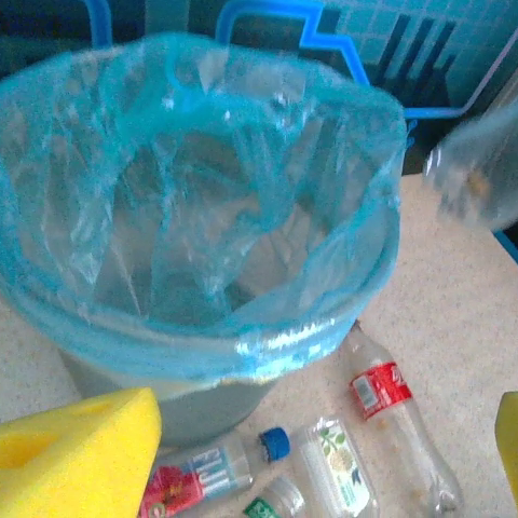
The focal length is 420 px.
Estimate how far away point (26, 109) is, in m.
0.245
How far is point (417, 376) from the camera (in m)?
0.561
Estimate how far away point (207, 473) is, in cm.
36.4
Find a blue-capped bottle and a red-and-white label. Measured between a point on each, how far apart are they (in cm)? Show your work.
Blue-capped bottle: at (199, 475), depth ≈ 36.0 cm
Red-and-white label: at (379, 389), depth ≈ 46.1 cm
Gap across the image ≈ 17.5 cm
Depth gap = 46.1 - 36.0 = 10.1 cm
Straight-line distance = √(gap across the image² + depth gap²) = √(17.5² + 10.1²) = 20.2 cm
